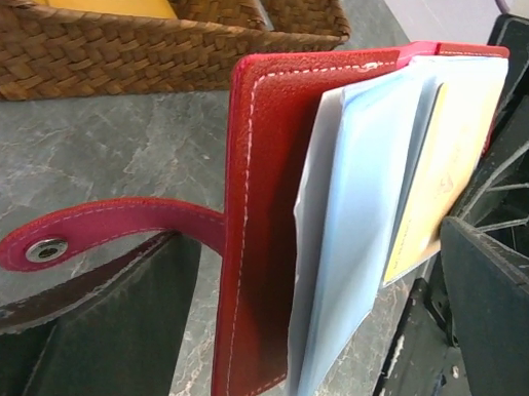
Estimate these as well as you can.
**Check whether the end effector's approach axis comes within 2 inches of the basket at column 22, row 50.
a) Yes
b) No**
b

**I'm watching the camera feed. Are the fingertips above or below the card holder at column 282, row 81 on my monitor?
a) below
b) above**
a

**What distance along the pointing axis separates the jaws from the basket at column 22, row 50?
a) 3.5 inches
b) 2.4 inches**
a

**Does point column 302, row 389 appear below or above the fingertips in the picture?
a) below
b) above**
a

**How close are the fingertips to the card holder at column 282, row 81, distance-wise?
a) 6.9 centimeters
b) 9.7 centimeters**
a

